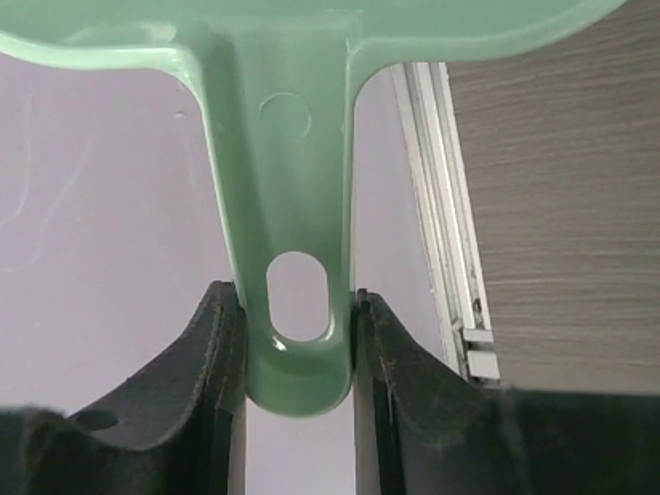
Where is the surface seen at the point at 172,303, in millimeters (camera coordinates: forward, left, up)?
(349, 88, -31)

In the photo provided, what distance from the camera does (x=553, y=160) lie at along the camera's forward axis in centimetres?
39.8

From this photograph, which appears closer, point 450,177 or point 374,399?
point 374,399

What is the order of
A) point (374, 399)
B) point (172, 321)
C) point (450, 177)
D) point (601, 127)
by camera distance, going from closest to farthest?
point (374, 399) → point (172, 321) → point (601, 127) → point (450, 177)

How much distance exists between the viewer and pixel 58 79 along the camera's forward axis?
0.978ft

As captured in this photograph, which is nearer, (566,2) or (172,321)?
(566,2)

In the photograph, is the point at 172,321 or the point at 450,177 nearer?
the point at 172,321

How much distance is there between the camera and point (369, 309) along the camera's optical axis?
12.3 cm

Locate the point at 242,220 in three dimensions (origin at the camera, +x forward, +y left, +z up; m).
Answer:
(0.117, 0.016, 0.005)

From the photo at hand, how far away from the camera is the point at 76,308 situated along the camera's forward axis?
30.6cm

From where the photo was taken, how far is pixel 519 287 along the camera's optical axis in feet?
1.434

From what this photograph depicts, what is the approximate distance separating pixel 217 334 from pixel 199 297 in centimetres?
26.1

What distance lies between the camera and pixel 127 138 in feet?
1.070

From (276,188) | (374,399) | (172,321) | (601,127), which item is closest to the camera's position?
(374,399)

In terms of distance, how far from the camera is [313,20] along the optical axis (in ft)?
0.337

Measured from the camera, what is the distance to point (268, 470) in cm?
40.4

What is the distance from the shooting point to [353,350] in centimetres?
12.8

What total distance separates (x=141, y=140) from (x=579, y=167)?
261 millimetres

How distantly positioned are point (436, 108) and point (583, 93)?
10.2 cm

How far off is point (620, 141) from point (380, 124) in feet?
0.567

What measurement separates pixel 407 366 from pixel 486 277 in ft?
1.216

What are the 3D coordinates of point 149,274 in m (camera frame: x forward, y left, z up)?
(0.338, 0.097, -0.015)

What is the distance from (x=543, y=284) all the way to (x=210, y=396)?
37.7 centimetres
